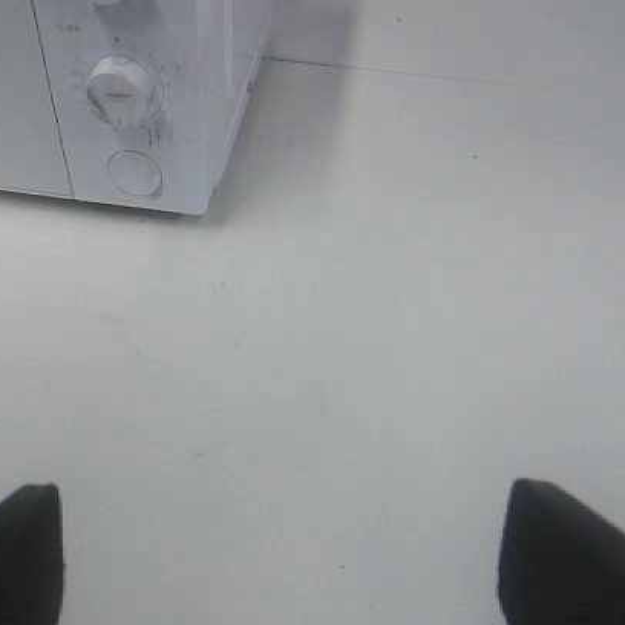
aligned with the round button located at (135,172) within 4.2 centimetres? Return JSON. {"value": false}
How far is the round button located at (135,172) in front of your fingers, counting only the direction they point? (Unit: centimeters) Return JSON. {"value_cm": 40.7}
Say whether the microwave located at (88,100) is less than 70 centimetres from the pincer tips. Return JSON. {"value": true}
